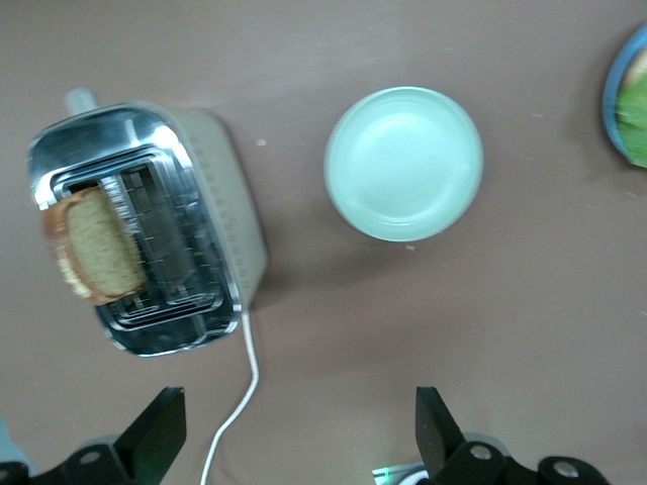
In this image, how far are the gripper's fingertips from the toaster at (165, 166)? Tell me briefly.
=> 272 millimetres away.
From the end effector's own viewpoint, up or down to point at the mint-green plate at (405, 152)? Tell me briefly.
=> Looks like up.
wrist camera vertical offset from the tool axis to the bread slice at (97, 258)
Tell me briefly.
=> I'd say 34 millimetres up.
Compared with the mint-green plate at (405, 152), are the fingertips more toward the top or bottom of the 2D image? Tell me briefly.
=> The fingertips are nearer the bottom of the 2D image than the mint-green plate at (405, 152).
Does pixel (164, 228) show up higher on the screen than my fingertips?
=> Yes.
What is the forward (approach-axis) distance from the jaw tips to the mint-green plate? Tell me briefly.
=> About 372 millimetres, forward only.
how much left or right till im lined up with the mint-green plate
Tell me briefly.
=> About 114 millimetres to the right.
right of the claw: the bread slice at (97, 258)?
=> no
